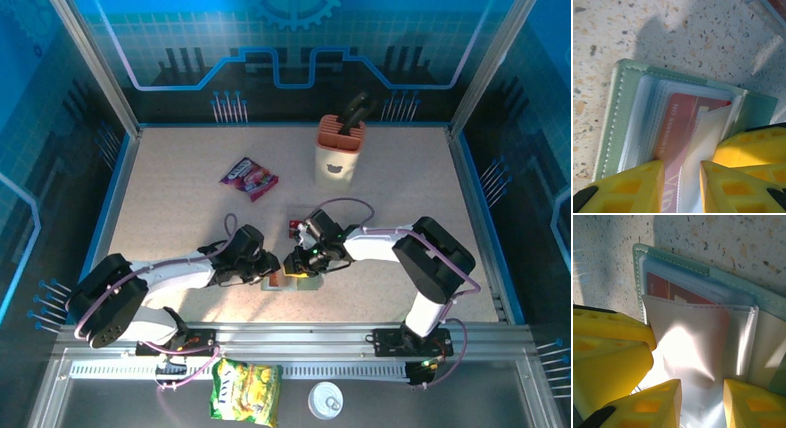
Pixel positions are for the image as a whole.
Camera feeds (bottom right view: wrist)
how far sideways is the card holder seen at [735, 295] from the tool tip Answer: 0.012 m right
